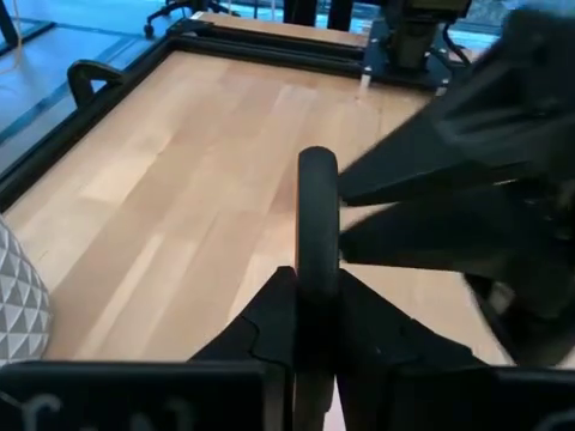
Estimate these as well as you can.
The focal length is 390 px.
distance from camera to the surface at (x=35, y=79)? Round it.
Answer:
216cm
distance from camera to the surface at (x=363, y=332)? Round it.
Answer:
7cm
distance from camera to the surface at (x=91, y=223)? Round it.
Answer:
35cm
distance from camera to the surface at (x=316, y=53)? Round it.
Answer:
62cm
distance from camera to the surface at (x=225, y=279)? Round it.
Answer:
32cm
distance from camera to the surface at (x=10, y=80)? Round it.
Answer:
213cm
